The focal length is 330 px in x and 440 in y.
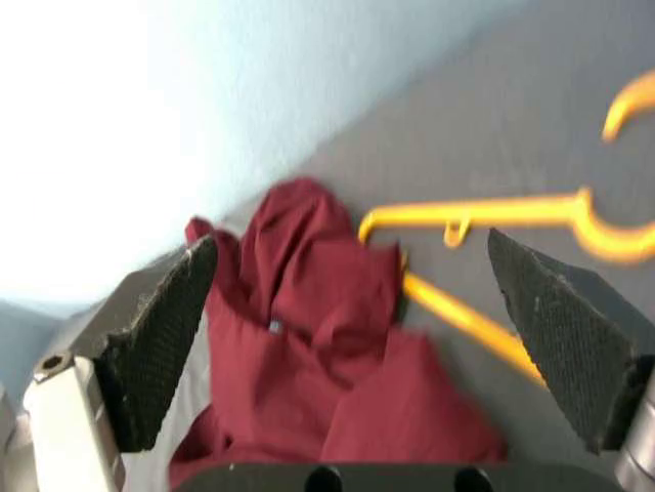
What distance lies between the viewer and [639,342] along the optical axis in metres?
0.063

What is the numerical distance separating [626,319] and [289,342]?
0.286 meters

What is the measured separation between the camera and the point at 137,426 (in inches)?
2.92

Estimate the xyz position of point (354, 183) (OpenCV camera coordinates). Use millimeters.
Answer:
(43, -68, 466)

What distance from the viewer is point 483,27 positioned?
1.485 ft

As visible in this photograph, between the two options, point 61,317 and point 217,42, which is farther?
point 61,317

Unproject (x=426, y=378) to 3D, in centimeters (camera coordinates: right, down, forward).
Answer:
(7.2, 6.8, 23.2)

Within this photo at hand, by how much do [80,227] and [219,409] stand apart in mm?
691

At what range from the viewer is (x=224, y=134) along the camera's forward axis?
0.618 m

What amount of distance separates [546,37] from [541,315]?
390 mm

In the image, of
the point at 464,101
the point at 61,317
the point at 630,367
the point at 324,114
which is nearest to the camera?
the point at 630,367

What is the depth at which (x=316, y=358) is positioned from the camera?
12.15 inches

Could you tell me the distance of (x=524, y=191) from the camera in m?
0.299

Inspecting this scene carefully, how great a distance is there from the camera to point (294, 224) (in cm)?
39.1

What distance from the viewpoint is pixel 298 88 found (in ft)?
1.804

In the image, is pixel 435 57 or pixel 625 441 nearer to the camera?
pixel 625 441

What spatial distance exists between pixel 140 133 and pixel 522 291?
0.699 m
